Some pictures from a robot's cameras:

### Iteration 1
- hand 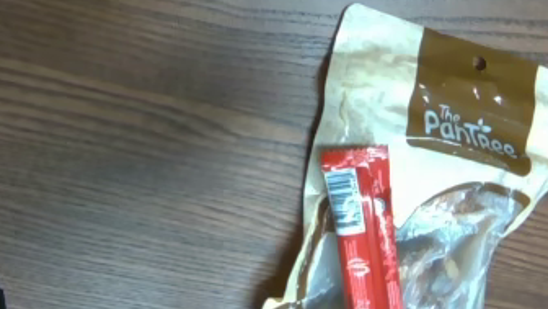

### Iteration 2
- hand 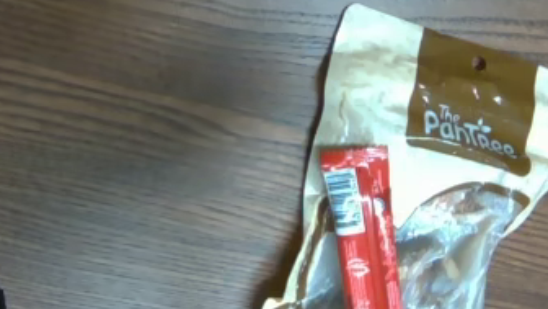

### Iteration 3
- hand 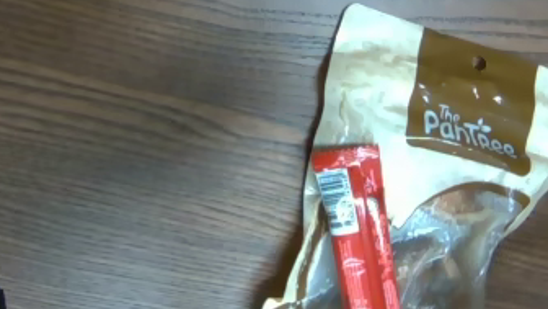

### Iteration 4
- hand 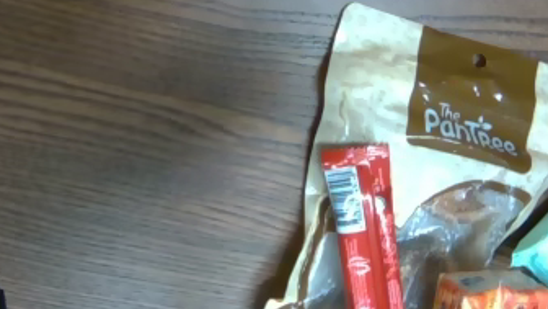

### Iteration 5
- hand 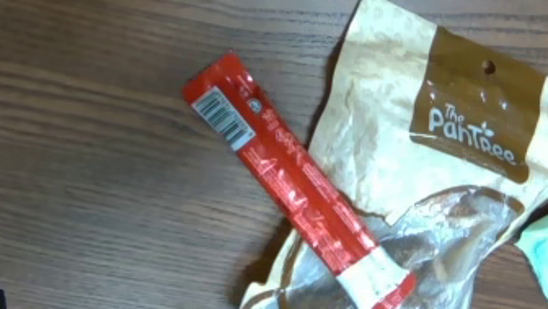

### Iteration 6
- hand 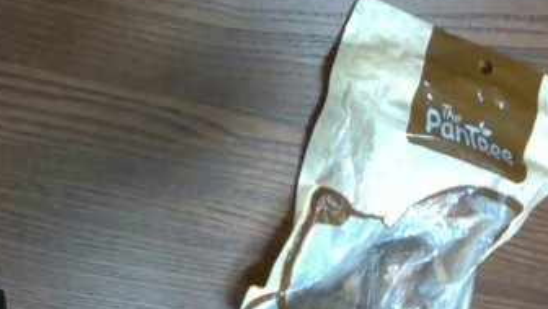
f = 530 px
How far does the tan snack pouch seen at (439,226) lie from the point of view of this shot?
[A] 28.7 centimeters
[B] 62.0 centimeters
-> A
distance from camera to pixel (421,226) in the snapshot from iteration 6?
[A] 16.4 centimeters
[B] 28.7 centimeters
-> B
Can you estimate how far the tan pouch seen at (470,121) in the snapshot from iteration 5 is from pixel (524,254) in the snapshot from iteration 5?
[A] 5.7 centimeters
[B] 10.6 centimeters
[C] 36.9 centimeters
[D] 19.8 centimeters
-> B
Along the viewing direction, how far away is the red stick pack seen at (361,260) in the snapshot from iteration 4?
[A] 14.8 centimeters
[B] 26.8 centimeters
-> B
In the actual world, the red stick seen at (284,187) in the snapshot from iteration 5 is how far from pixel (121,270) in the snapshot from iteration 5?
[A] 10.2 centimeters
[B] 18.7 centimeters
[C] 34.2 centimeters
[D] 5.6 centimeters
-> A
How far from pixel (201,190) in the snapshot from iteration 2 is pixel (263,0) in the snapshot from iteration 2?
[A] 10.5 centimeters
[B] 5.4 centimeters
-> A
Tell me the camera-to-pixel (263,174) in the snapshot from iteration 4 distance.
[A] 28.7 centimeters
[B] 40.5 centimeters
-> A
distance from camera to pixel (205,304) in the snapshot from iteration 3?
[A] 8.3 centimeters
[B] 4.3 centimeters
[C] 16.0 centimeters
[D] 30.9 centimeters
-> D
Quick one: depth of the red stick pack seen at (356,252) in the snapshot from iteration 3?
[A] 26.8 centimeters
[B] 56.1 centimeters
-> A
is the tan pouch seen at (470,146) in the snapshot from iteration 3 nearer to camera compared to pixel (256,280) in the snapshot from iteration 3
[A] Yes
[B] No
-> A
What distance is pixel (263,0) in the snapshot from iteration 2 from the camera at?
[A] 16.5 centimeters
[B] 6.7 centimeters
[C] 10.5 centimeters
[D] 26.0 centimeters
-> D
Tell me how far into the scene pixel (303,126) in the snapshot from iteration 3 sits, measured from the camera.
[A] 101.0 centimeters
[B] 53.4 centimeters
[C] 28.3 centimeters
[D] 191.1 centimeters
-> C
